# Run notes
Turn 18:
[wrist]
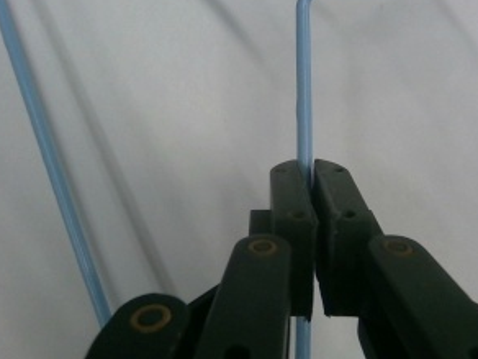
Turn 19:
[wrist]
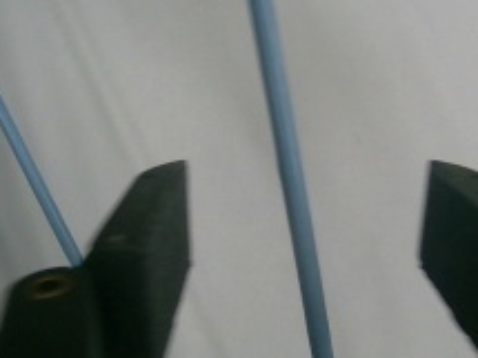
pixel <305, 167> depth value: 0.263 m
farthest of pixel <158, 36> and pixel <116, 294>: pixel <158, 36>
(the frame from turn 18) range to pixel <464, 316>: 0.052 m
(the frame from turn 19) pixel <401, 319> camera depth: 0.249 m
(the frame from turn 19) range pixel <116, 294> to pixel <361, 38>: 0.270 m
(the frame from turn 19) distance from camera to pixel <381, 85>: 0.295 m
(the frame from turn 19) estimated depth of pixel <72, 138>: 0.237 m
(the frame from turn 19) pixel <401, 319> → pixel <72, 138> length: 0.190 m
